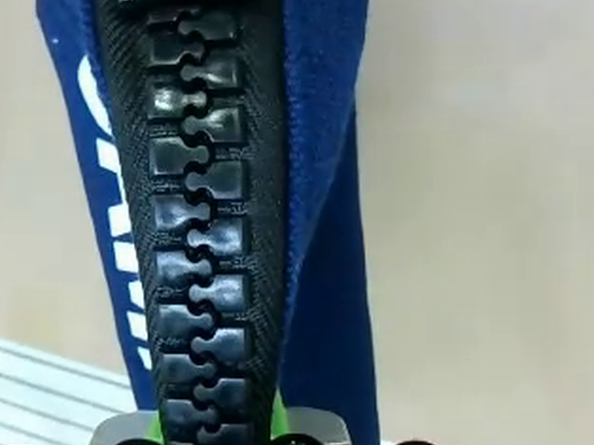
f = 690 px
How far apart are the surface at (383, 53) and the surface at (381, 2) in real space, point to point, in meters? about 0.026 m
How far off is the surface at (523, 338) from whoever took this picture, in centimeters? about 37.9 cm
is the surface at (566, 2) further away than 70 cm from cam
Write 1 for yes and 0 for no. 0
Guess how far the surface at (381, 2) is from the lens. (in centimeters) about 33.5 cm
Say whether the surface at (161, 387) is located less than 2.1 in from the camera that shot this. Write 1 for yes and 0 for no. 0
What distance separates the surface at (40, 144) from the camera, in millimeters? about 380 mm
